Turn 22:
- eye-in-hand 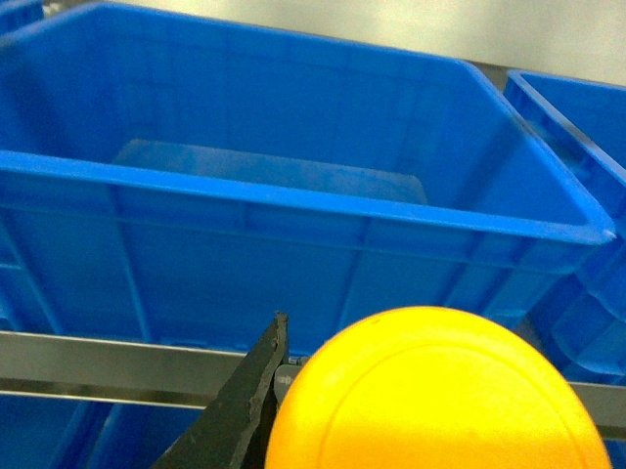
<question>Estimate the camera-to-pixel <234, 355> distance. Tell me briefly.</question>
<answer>Roughly 28.9 centimeters from the viewpoint.</answer>
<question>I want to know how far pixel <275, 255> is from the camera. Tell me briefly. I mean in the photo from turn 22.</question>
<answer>I'd say 23.1 centimeters.</answer>
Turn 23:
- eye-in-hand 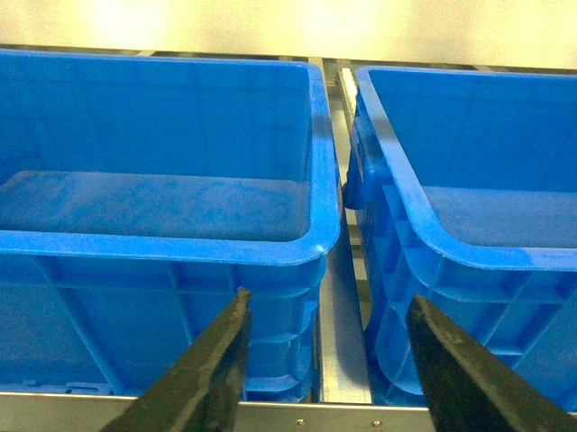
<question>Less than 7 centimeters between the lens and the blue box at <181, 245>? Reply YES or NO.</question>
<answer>NO</answer>
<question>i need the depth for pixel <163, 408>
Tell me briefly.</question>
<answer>I'd say 6.1 centimeters.</answer>
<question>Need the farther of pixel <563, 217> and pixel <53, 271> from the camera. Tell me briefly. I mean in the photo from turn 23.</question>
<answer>Pixel <563, 217> is more distant.</answer>
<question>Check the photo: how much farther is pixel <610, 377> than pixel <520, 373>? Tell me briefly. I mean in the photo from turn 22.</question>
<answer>Pixel <610, 377> sits 24.9 centimeters further back.</answer>
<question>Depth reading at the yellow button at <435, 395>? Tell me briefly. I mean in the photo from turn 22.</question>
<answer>Its depth is about 6.6 centimeters.</answer>
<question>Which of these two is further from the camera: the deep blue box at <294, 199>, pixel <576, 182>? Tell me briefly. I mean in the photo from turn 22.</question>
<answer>Pixel <576, 182> lies farther out.</answer>
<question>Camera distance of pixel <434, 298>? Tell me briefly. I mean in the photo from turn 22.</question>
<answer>The camera is 25.6 centimeters from pixel <434, 298>.</answer>
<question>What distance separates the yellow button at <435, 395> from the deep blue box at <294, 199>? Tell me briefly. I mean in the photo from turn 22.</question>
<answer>Somewhere around 14.3 centimeters.</answer>
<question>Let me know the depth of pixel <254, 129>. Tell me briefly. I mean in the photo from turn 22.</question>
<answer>Its depth is about 50.7 centimeters.</answer>
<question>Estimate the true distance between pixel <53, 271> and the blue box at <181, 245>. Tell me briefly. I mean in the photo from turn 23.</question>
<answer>I get 7.0 centimeters.</answer>
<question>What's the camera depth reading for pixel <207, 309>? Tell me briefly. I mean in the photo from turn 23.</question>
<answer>That's 19.4 centimeters.</answer>
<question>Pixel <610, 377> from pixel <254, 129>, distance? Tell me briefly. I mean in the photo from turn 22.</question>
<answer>Roughly 45.2 centimeters.</answer>
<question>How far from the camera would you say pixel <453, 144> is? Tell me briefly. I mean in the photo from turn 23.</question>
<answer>Depth: 46.0 centimeters.</answer>
